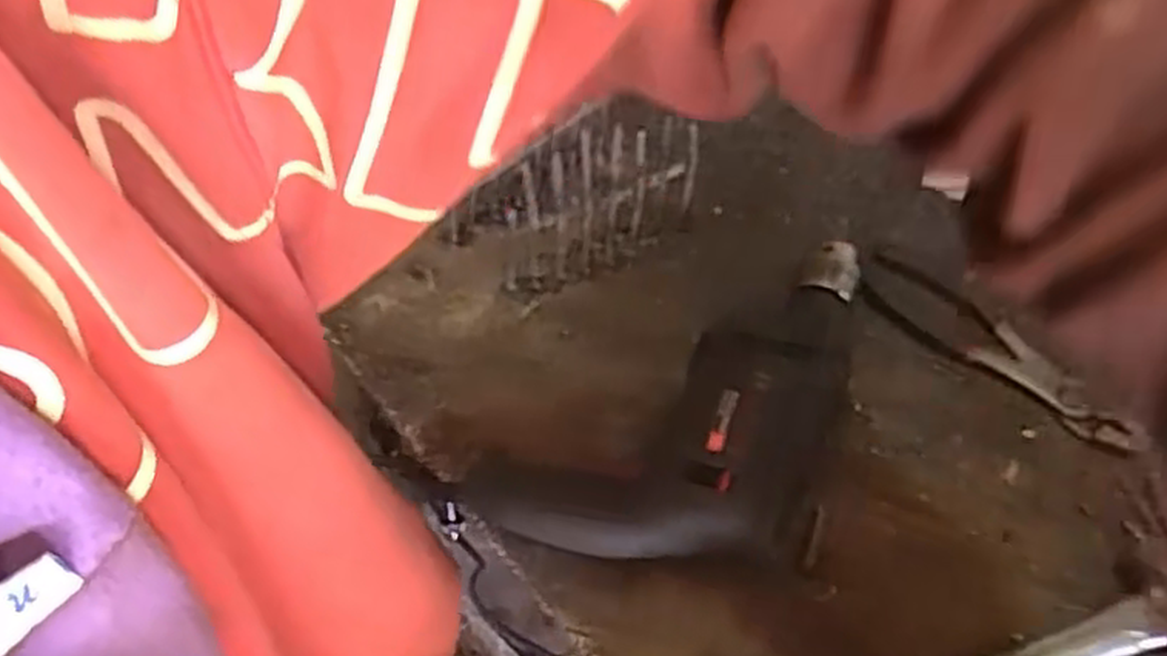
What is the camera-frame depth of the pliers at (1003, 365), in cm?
61.2
